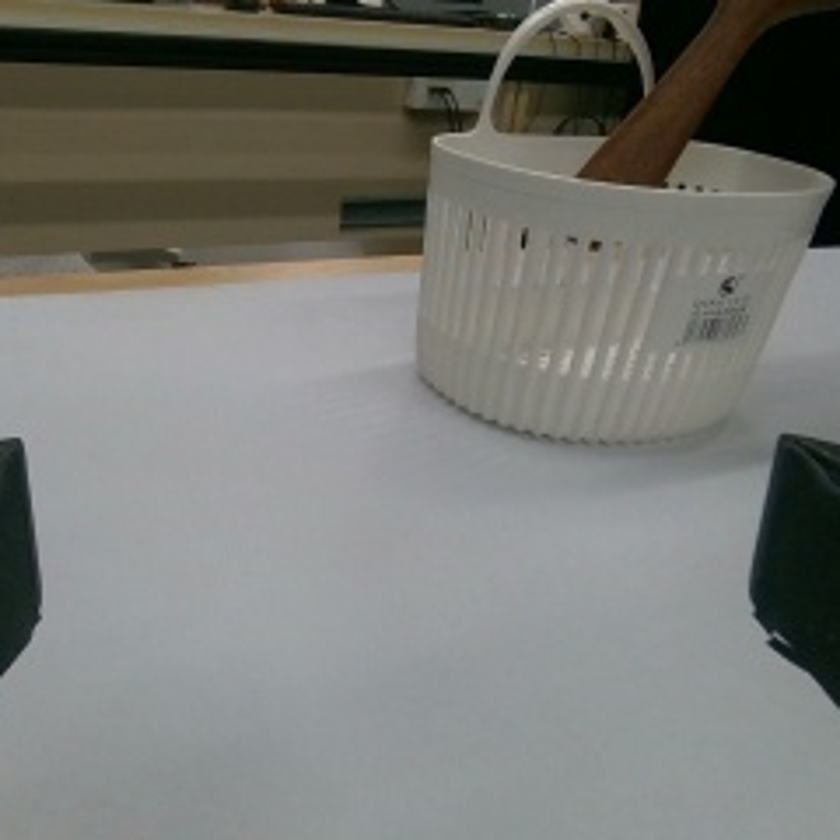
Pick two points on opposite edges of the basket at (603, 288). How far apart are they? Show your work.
Actual size ≈ 15.7 cm
Edge pixels: (440, 137), (751, 370)
Size in pixels = √((751 − 440)² + (370 − 137)²) = 389 px
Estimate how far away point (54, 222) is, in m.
1.380
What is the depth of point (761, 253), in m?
0.267
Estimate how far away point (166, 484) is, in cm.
25.9
